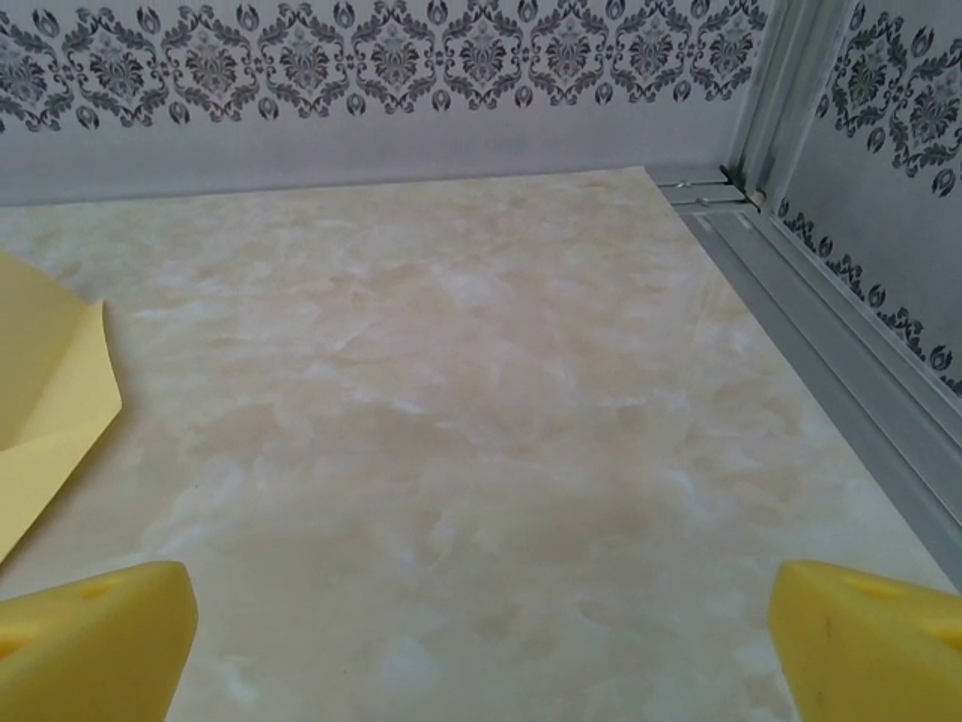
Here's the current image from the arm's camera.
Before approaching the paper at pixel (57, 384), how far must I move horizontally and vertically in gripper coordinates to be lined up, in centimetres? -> 18.8 to the left and 4.7 down
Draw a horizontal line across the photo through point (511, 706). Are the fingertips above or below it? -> above
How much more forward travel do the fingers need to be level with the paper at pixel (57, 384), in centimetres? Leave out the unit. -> 16.2
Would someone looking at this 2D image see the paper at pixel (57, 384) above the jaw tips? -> yes
